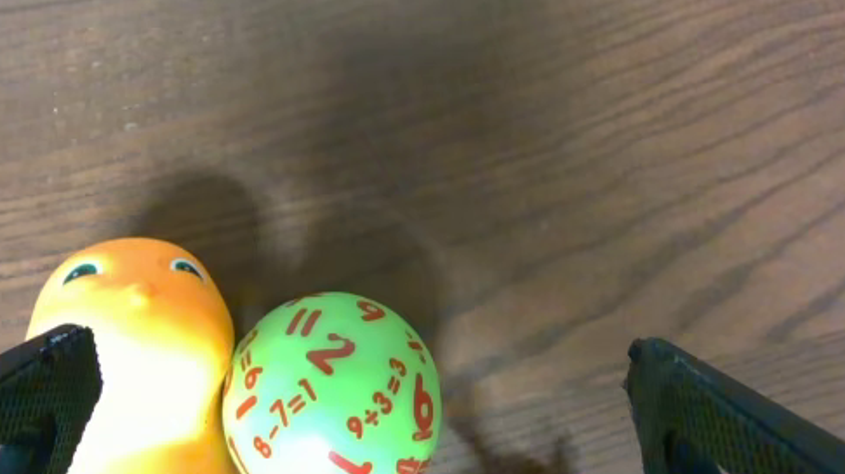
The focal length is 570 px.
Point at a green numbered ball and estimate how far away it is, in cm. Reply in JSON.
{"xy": [331, 408], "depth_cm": 14.4}
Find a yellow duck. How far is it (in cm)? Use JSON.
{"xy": [133, 289], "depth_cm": 15.6}
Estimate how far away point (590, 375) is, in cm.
20.7
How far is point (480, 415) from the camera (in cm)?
20.4
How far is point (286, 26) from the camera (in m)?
0.243
